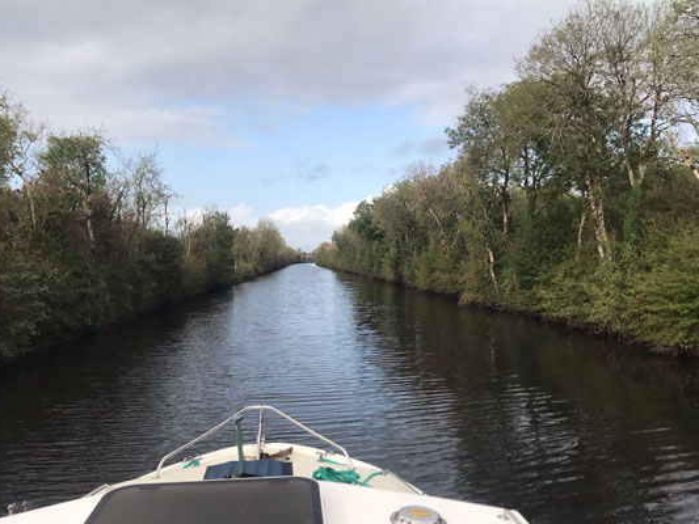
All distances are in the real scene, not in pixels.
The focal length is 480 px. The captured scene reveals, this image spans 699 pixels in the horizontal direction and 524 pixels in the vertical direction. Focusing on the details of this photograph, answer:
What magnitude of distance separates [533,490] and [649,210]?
704 inches

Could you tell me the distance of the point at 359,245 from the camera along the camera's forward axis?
3037 inches

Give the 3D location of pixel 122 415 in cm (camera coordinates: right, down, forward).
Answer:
(-527, 358, 1099)

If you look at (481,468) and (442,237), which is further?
(442,237)

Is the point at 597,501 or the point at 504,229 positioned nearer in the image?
the point at 597,501

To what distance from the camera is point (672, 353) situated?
1529 centimetres

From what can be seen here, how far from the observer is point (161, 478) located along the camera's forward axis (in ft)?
16.1

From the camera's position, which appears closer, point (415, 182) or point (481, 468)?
point (481, 468)

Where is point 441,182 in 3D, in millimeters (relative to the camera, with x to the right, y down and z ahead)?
(7737, -6696, 40686)

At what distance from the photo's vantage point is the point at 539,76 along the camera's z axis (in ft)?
69.6

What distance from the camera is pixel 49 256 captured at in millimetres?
20062

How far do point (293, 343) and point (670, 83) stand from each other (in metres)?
16.1

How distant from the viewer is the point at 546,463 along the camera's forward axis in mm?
8069

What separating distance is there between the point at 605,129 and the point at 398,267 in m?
35.6

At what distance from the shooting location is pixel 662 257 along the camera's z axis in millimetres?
16375

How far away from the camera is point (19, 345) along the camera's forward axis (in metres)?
16.7

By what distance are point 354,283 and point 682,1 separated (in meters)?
50.3

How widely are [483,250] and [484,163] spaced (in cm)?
588

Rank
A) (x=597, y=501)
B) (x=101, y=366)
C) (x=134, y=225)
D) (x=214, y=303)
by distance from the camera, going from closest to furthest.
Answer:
(x=597, y=501), (x=101, y=366), (x=134, y=225), (x=214, y=303)

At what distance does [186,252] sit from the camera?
50129 mm

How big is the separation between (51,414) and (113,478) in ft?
15.4

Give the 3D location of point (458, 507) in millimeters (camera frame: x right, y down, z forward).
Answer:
(741, 1676, 3288)

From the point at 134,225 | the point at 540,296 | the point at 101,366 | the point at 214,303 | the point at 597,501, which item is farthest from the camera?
the point at 214,303
